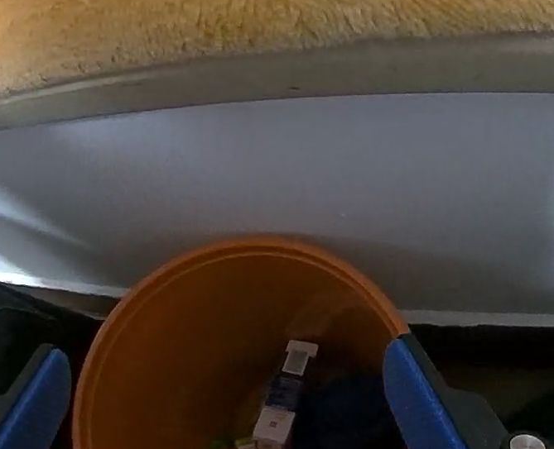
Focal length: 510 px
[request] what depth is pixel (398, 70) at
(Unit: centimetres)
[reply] 16 cm
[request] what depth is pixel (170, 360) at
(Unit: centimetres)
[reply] 41 cm
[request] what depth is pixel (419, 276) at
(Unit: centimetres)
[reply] 37 cm
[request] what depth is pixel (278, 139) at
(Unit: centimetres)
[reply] 23 cm
